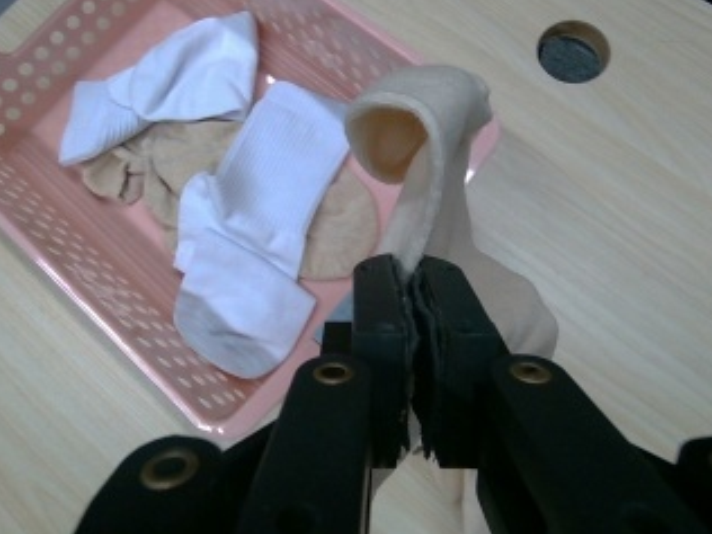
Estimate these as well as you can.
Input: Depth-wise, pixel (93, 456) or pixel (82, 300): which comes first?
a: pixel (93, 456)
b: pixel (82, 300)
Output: b: pixel (82, 300)
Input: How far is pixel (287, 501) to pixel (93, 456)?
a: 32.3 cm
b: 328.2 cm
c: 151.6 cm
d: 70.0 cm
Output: a: 32.3 cm
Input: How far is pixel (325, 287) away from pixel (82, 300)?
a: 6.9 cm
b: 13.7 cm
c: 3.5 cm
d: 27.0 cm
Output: b: 13.7 cm
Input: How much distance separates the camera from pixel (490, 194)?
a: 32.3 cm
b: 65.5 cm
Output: a: 32.3 cm
